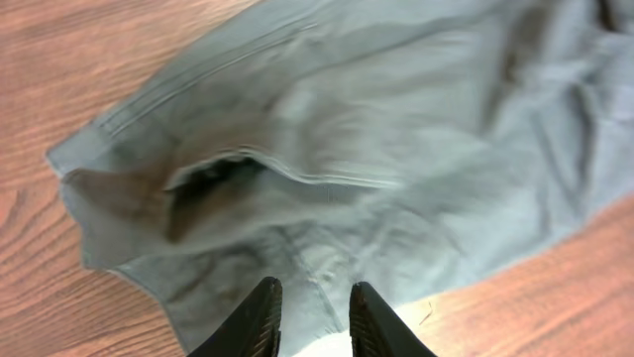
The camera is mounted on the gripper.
Please estimate the fingertips' distance from the grey fabric at <428, 115>. [inches] No need to be exact. Answer in a sentence.
The grey fabric at <428, 115> sits 8 inches from the gripper's fingertips.
